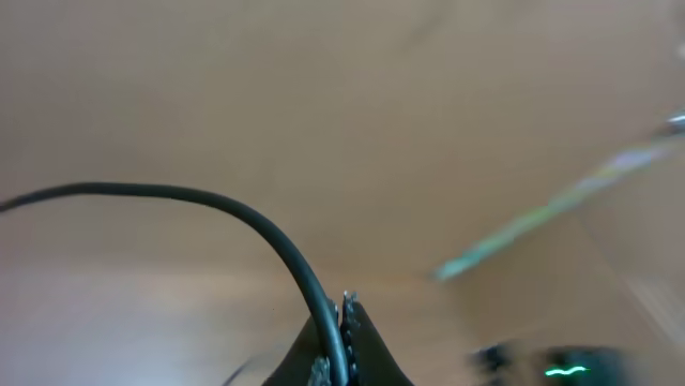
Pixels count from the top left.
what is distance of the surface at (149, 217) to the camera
The surface at (149, 217) sits about 20.3 inches away.
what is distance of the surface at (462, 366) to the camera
The surface at (462, 366) sits about 34.9 inches away.
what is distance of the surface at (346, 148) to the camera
The surface at (346, 148) sits about 20.0 inches away.
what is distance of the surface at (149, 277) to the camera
The surface at (149, 277) sits about 22.6 inches away.
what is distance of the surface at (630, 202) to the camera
The surface at (630, 202) sits about 29.8 inches away.
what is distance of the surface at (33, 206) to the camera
The surface at (33, 206) sits about 17.3 inches away.
